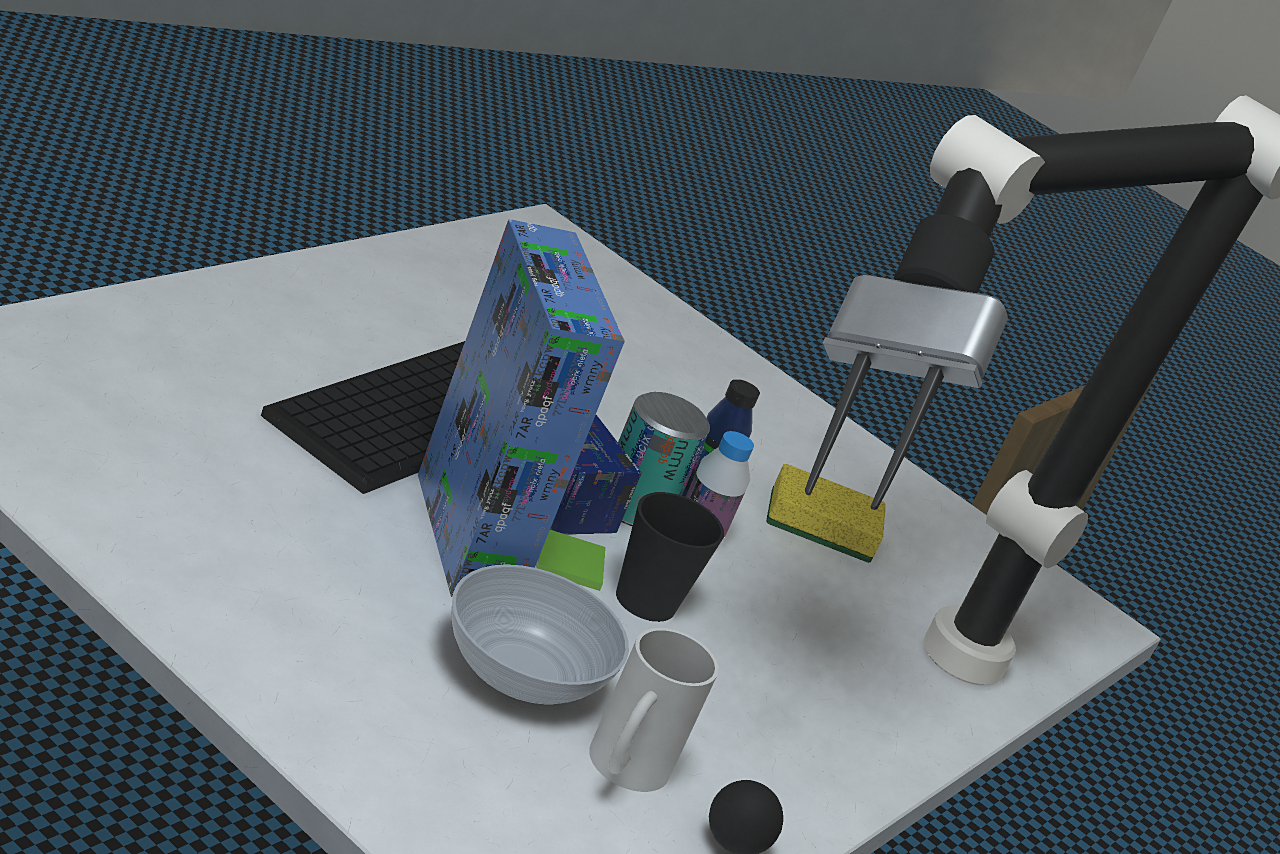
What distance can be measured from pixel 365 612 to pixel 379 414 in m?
0.280

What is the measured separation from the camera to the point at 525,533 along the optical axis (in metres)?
1.721

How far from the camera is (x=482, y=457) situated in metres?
1.719

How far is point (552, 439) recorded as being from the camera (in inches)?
65.87

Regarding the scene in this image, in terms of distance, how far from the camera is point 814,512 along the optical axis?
2008 mm

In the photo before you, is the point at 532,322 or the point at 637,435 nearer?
the point at 532,322

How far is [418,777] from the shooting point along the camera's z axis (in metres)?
1.536

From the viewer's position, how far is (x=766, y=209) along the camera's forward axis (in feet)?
16.698

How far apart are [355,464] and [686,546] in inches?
12.03

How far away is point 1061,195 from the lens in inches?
233.96

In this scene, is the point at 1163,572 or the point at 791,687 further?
the point at 1163,572

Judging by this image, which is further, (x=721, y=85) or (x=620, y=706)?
(x=721, y=85)

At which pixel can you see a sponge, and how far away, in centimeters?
(826, 514), 200.9 centimeters

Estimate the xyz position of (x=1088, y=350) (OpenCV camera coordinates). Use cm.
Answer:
(108.6, -18.5, 504.4)

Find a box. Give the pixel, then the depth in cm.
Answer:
(518,402), 165.8 cm

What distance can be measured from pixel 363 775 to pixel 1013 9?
5.290m

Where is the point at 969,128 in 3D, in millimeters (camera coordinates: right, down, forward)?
(258, -234, 1632)

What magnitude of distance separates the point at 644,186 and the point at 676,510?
10.447 feet

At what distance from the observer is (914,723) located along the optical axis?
1.820 m
